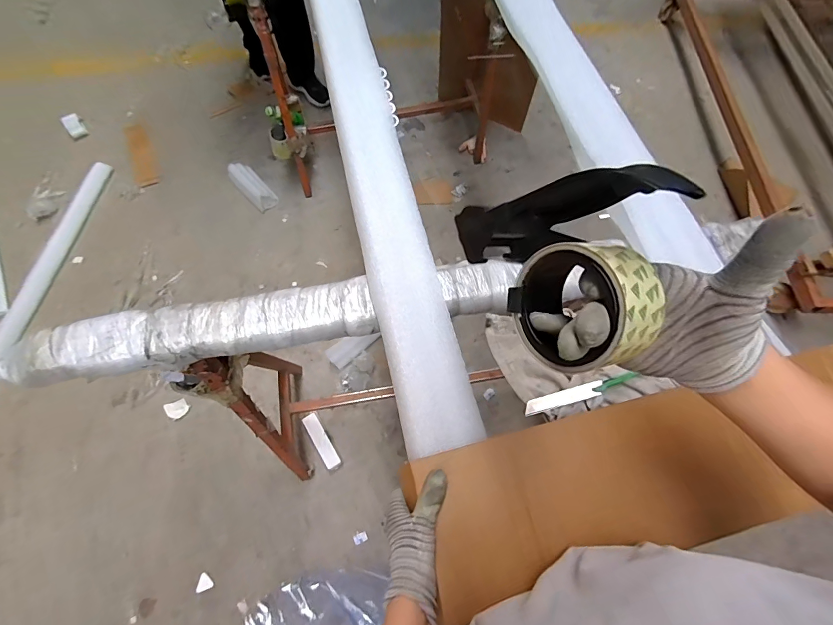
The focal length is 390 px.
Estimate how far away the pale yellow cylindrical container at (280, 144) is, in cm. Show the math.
Opposite edges: (274, 124), (284, 160)
True size ~ 14.8 cm
Size in the image = sqrt((284 - 274)**2 + (160 - 124)**2) = 37 px
Depth = focal length * true size / size in the image = 390 * 14.8 / 37 = 156.0 cm
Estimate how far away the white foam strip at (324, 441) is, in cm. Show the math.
Opposite edges: (307, 415), (336, 469)
True size ~ 20.7 cm
Size in the image = sqrt((336 - 307)**2 + (469 - 415)**2) = 61 px
Depth = focal length * true size / size in the image = 390 * 20.7 / 61 = 132.3 cm
